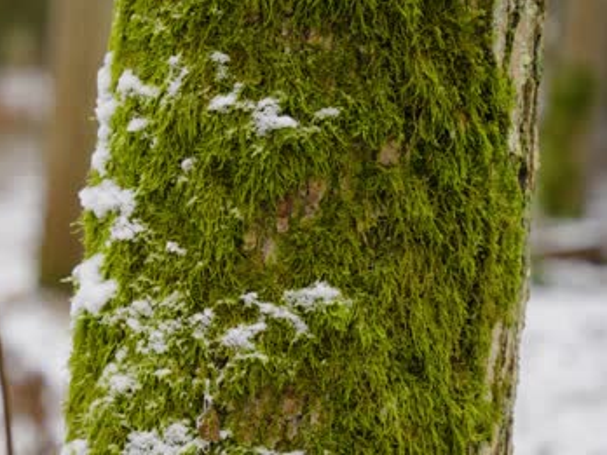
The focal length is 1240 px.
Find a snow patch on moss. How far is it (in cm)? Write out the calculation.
Location: (91, 286)
Endpoints: (88, 311), (98, 255)
Apparent size = √((98 − 88)² + (311 − 255)²) = 57 px
Real size ≈ 3.0 cm
Depth = focal length × real size ÷ apparent size = 1240 × 3.0 ÷ 57 = 65.3 cm
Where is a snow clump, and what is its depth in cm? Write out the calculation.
Location: (103, 115)
Endpoints: (102, 175), (109, 53)
Apparent size = √((109 − 102)² + (175 − 53)²) = 122 px
Real size ≈ 6.5 cm
Depth = focal length × real size ÷ apparent size = 1240 × 6.5 ÷ 122 = 66.1 cm
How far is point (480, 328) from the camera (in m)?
0.623
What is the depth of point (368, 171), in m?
0.605
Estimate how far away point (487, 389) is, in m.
0.629
